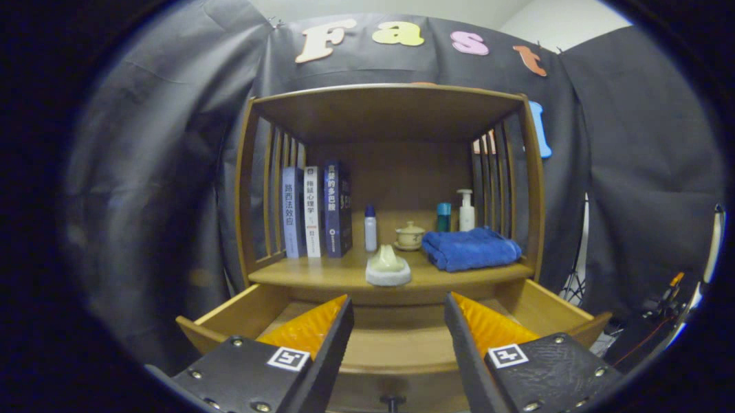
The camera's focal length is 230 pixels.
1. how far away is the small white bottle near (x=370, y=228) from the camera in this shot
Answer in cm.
59.3
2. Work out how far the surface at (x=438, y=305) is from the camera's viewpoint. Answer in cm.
46.3
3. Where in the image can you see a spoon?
No spoon in this image.
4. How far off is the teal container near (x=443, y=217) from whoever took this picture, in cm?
58.2
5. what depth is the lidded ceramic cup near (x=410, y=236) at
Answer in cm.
56.3
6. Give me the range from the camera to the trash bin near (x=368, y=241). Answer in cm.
No trash bin visible.
